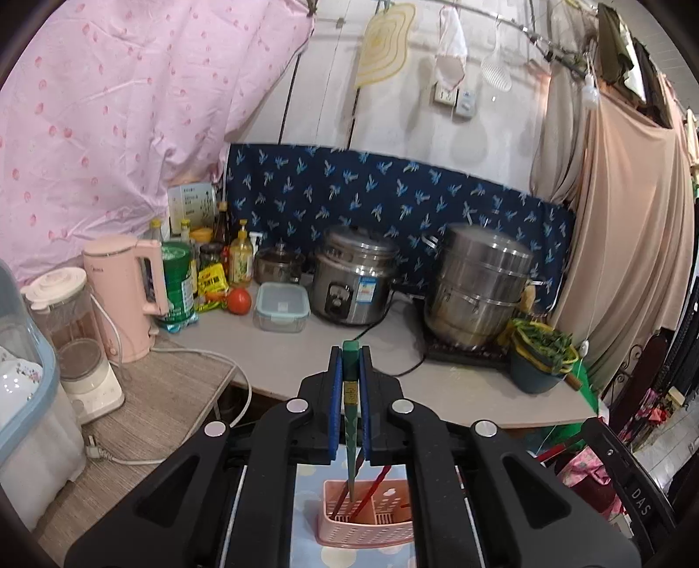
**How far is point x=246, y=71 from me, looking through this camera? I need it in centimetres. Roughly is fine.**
68 centimetres

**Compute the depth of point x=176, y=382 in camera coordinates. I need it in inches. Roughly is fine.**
16 inches

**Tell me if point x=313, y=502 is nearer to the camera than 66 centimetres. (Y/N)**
Y

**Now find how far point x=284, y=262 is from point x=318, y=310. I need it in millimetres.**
235 millimetres

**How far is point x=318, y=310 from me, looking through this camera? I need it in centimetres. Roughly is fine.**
79 centimetres

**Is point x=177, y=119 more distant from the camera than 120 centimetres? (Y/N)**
N

